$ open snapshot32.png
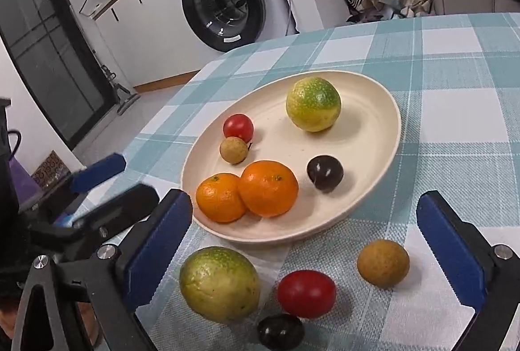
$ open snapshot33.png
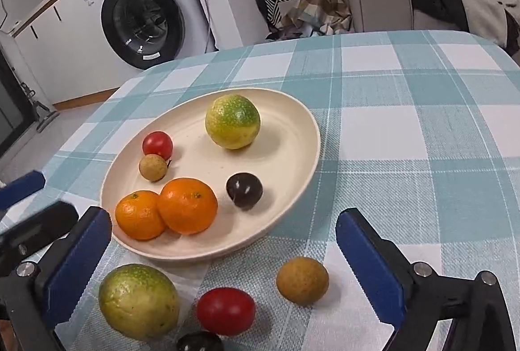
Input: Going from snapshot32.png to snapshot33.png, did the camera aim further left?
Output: No.
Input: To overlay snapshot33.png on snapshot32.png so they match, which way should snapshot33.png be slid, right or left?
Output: Right.
